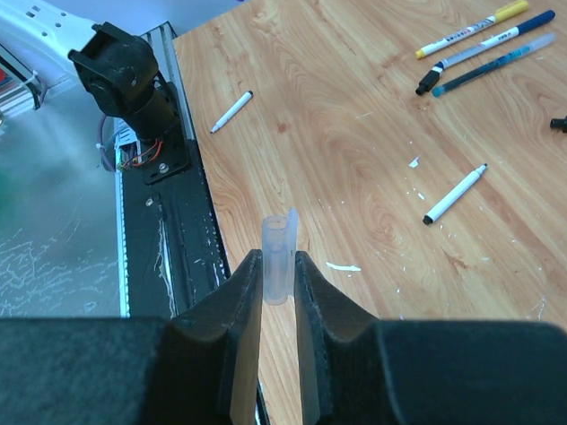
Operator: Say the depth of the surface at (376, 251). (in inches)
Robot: Roughly 13.2 in.
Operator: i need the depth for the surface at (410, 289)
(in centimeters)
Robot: I'd estimate 30.9 cm.
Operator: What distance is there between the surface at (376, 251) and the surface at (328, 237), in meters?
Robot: approx 0.050 m
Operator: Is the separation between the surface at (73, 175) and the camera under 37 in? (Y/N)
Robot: Y.
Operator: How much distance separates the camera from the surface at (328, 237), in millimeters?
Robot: Estimated at 359 mm.
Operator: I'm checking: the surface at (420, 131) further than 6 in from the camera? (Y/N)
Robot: Y.
